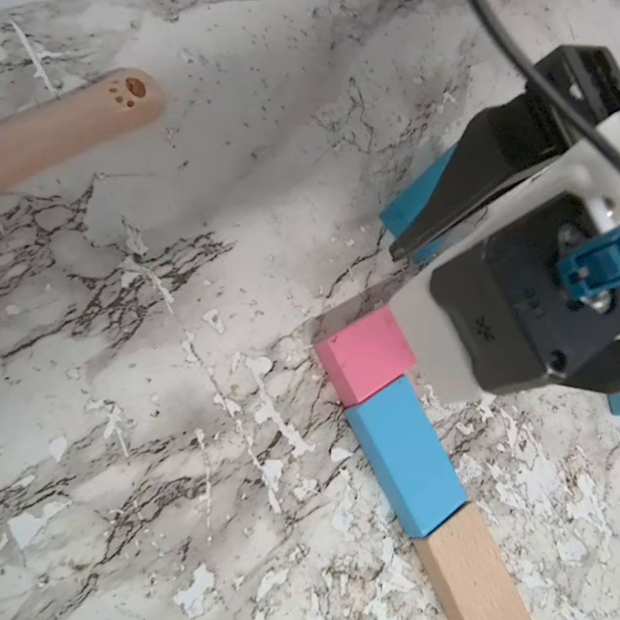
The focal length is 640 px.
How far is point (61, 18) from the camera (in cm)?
26.6
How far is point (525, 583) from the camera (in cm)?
29.8
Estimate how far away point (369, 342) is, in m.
0.277
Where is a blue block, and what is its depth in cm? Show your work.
Location: (391, 425)
Opposite edges: (376, 393), (441, 524)
Apparent size = sqrt((441 - 376)^2 + (524 - 393)^2) = 146 px
Actual size ≈ 5.8 cm
Depth = focal length * actual size / apparent size = 640 * 5.8 / 146 = 25.4 cm
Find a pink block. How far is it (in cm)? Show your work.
Location: (365, 357)
Opposite edges: (349, 326), (382, 387)
Apparent size = sqrt((382 - 349)^2 + (387 - 326)^2) = 69 px
Actual size ≈ 2.8 cm
Depth = focal length * actual size / apparent size = 640 * 2.8 / 69 = 26.0 cm
